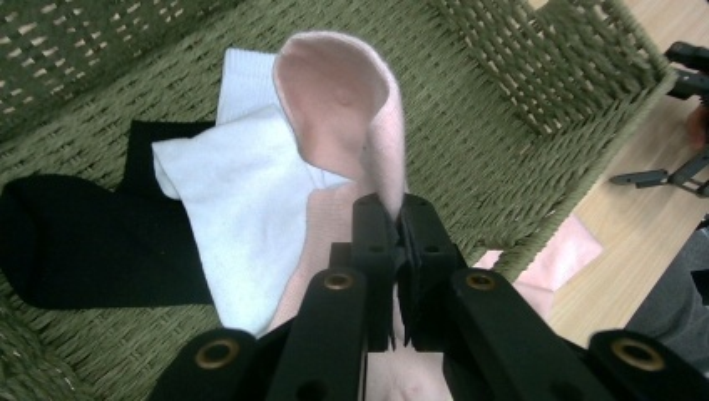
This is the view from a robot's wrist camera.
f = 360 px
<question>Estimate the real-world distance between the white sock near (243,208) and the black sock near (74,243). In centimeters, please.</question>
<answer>Approx. 10.0 centimeters</answer>
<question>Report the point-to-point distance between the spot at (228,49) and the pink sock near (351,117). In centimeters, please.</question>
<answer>Approx. 16.3 centimeters</answer>
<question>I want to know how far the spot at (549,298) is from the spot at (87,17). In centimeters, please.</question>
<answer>Approx. 38.5 centimeters</answer>
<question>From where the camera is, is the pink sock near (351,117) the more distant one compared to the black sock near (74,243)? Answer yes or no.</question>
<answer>No</answer>
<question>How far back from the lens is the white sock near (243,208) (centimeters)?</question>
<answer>Approx. 22.7 centimeters</answer>
